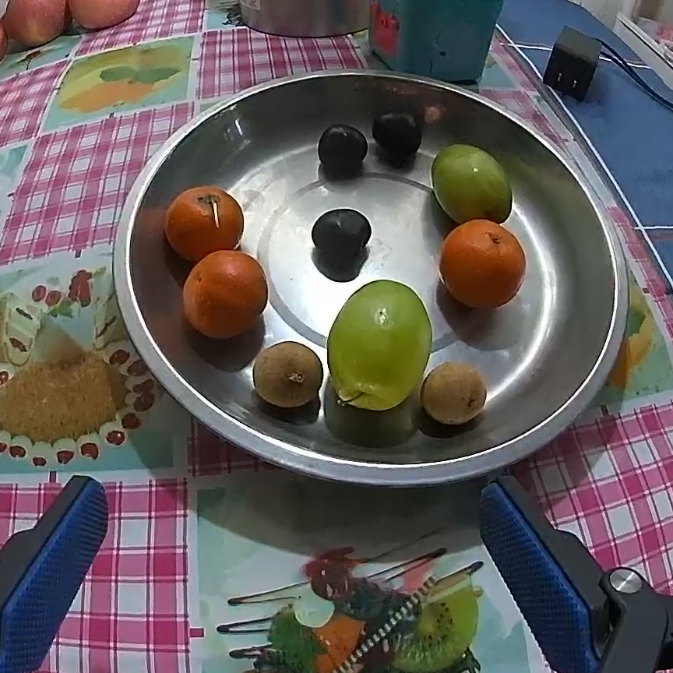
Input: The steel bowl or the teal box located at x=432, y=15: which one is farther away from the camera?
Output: The teal box
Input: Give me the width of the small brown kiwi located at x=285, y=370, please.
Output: Around 2.6 centimetres
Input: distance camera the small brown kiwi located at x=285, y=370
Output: Around 17.6 centimetres
